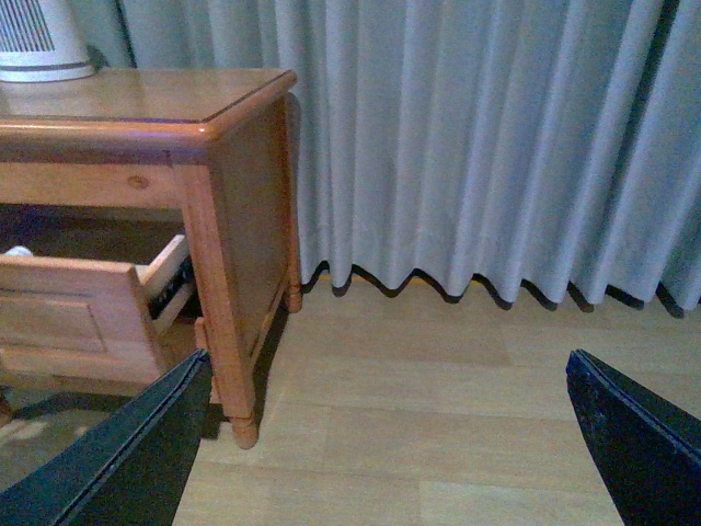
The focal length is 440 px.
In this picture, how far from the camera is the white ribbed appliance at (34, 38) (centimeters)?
Close to 61.8 cm.
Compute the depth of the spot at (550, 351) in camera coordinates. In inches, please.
Maybe 35.8 in.
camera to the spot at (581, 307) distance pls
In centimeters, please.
Its depth is about 104.1 cm.
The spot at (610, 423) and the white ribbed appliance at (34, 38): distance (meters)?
Around 0.816 m, point to point.
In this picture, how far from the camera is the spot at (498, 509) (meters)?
0.615 m, roughly.
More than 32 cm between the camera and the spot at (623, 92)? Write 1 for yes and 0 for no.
1
